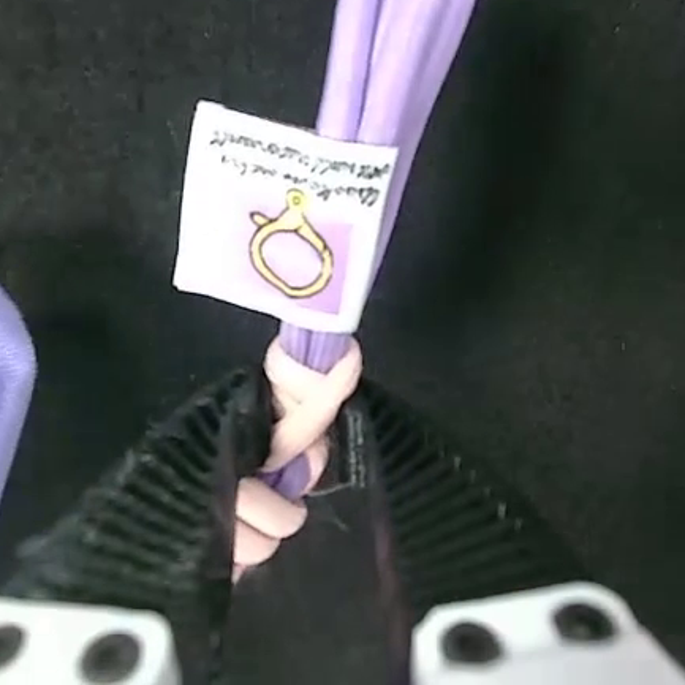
**Question:** How far should the jaws open to grab the small white paper tag?
Options: 30 millimeters | 19 millimeters | 12 millimeters
**Answer:** 30 millimeters

**Question:** What depth does the camera see the small white paper tag at?
Options: 182 millimeters | 104 millimeters | 60 millimeters
**Answer:** 104 millimeters

